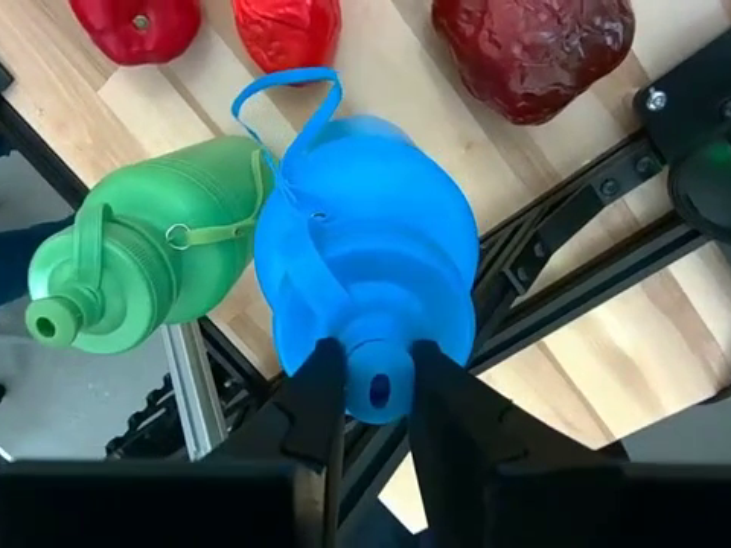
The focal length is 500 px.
Q: Quick one: the surface at column 547, row 375 nearer the lens than the surface at column 139, row 312?
a: No b: Yes
A: a
Q: Report the depth value at the surface at column 308, row 149.
a: 0.074 metres b: 0.155 metres c: 0.224 metres d: 0.107 metres
A: b
Q: From where this photo was taken, how far away is the surface at column 614, row 92?
a: 0.166 metres b: 0.292 metres
A: b
Q: From this vantage point, how far off is the surface at column 344, row 32?
a: 0.159 metres b: 0.529 metres c: 0.965 metres d: 0.289 metres
A: d
Q: Estimate the distance between the camera and the surface at column 442, row 271.
a: 0.213 metres b: 0.121 metres
A: b
